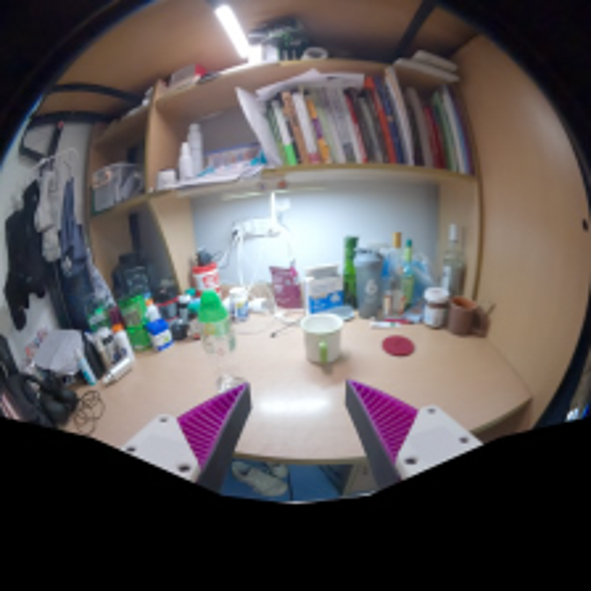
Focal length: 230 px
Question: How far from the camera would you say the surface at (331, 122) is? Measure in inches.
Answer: 19.1 inches

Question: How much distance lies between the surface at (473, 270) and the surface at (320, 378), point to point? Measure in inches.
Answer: 22.6 inches

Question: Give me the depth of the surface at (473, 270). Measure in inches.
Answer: 22.2 inches

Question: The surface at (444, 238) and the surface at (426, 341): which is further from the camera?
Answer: The surface at (444, 238)

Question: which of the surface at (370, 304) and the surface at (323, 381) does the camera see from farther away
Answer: The surface at (370, 304)

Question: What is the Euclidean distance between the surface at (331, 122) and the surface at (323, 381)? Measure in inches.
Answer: 25.5 inches

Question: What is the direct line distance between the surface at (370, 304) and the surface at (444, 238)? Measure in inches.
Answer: 16.2 inches

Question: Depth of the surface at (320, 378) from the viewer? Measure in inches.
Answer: 18.9 inches

